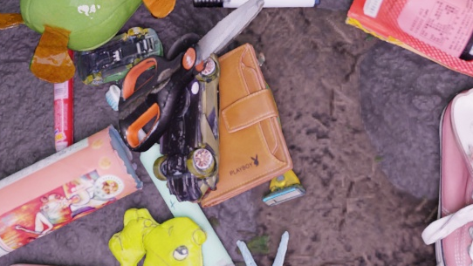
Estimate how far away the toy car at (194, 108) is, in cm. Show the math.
Edges: (187, 34), (186, 202)
True size ≈ 15.5 cm
Size in pixels = √((187 − 186)² + (202 − 34)²) = 168 px
Focal length ≈ 800 px
Depth = focal length × true size / size in pixels = 800 × 15.5 / 168 = 73.8 cm
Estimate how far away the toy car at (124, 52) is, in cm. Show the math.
Edges: (77, 76), (159, 37)
True size ≈ 9.2 cm
Size in pixels = √((159 − 77)² + (76 − 37)²) = 91 px
Depth = focal length × true size / size in pixels = 800 × 9.2 / 91 = 80.9 cm
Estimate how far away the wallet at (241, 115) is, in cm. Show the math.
Edges: (245, 43), (224, 201)
True size ≈ 15.2 cm
Size in pixels = √((245 − 224)² + (201 − 43)²) = 159 px
Depth = focal length × true size / size in pixels = 800 × 15.2 / 159 = 76.5 cm
